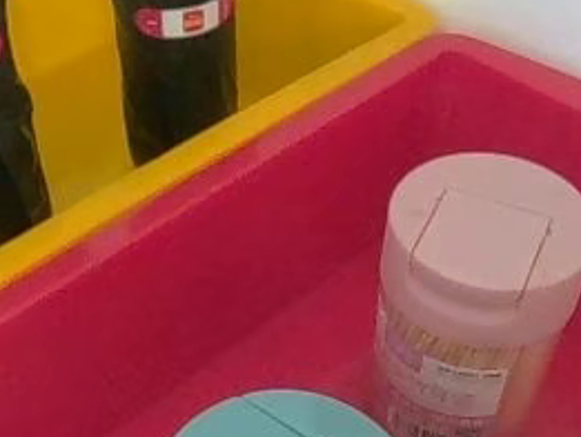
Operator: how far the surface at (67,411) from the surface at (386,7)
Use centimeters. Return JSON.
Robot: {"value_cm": 17.3}
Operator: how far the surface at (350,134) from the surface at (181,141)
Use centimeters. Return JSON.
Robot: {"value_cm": 7.1}
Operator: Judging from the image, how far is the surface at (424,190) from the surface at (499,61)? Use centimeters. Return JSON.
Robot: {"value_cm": 8.7}
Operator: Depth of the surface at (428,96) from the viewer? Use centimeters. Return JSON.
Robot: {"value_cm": 29.4}
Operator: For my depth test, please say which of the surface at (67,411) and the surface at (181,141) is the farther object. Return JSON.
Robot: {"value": "surface at (181,141)"}
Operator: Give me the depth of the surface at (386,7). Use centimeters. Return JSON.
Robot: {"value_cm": 31.1}
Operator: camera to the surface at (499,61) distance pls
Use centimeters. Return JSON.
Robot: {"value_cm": 28.6}
